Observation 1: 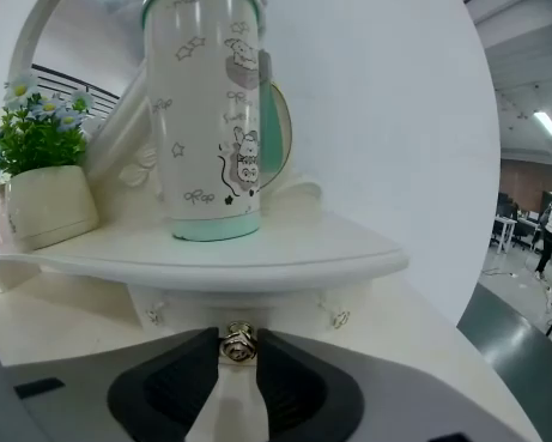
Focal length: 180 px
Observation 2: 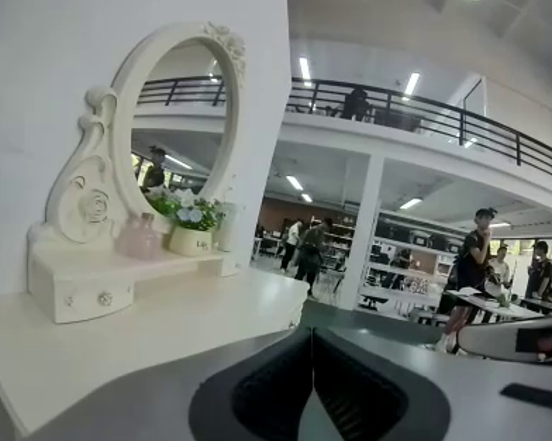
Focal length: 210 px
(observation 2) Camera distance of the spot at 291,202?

Roughly 5078 mm.

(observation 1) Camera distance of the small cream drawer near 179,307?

Roughly 97 mm.

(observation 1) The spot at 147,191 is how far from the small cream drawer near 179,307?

About 158 mm apart.

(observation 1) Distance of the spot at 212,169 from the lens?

It's 91 mm away.

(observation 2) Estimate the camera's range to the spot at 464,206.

The spot at 464,206 sits about 3154 mm away.

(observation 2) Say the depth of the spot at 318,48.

Roughly 3481 mm from the viewpoint.

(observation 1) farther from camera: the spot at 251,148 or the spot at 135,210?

The spot at 135,210 lies farther out.

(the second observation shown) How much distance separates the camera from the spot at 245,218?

About 1187 mm.

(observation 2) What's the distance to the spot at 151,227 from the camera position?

The depth is 480 mm.

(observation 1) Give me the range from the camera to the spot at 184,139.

I'd estimate 83 mm.

